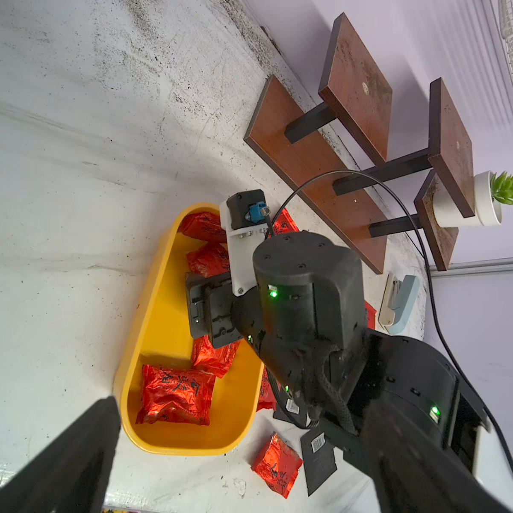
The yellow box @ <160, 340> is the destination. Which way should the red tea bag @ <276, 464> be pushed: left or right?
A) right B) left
B) left
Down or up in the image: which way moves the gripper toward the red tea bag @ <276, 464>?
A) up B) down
B) down
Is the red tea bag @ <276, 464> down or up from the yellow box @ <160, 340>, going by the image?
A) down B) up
A) down
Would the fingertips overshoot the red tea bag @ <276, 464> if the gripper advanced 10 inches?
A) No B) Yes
B) Yes
